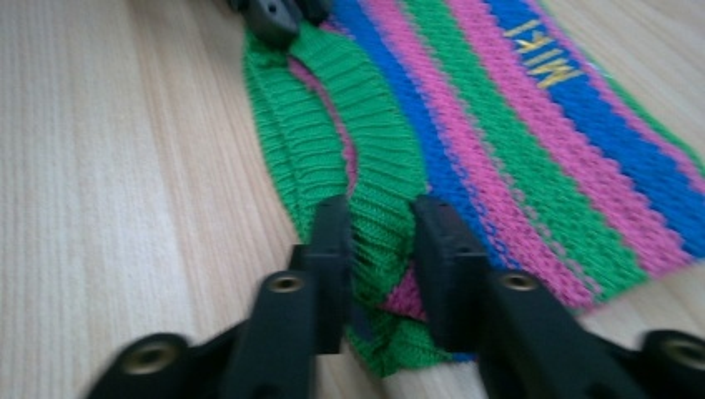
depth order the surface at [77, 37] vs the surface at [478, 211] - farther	The surface at [77, 37].
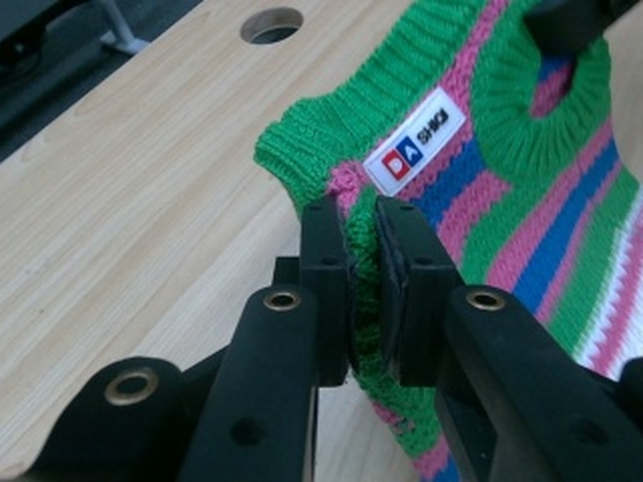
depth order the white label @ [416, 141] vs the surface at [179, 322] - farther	The surface at [179, 322].
